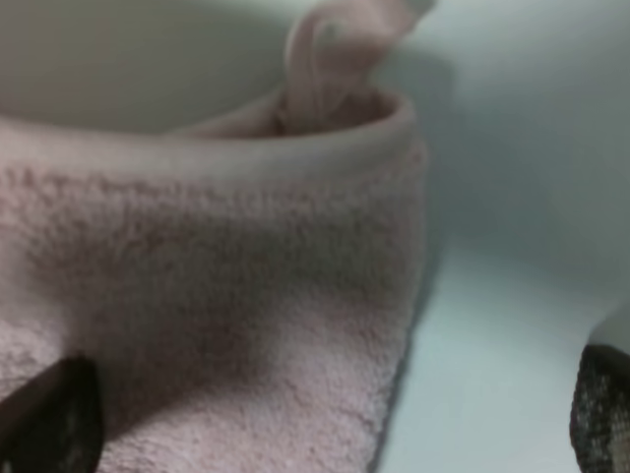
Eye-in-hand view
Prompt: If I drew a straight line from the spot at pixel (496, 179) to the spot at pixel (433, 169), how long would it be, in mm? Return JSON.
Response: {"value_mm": 11}

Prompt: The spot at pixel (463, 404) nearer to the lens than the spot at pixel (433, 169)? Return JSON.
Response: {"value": false}

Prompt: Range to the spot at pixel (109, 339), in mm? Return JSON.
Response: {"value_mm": 107}

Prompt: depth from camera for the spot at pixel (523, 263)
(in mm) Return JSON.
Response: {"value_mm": 111}

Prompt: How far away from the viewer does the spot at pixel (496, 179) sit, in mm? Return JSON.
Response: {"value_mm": 104}

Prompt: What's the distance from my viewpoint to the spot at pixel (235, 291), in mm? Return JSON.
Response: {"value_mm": 104}

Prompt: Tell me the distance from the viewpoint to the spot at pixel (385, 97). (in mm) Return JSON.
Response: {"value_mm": 98}

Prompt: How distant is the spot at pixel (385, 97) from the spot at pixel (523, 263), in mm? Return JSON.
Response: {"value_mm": 40}

